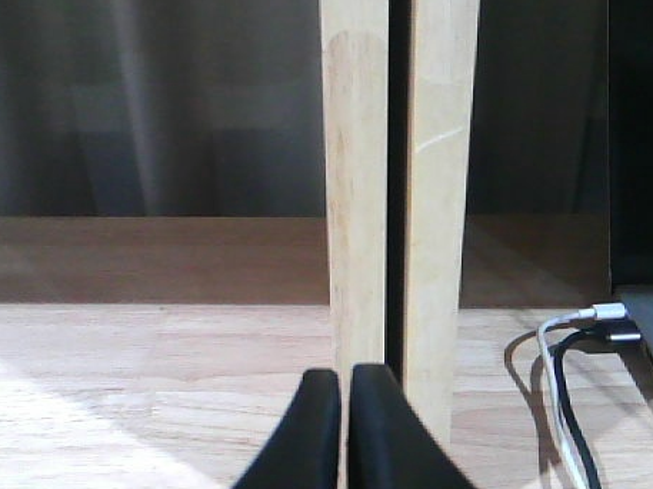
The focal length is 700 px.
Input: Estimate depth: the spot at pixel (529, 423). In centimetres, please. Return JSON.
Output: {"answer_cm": 34.1}
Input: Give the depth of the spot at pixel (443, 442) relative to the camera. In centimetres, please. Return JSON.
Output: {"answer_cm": 26.0}
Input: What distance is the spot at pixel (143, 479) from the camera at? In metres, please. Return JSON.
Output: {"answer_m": 0.316}
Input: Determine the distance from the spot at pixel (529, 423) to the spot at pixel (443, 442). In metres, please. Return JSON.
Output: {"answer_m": 0.098}
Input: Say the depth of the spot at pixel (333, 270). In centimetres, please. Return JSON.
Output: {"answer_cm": 22.2}
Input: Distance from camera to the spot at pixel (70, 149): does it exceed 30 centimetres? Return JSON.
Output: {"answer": true}
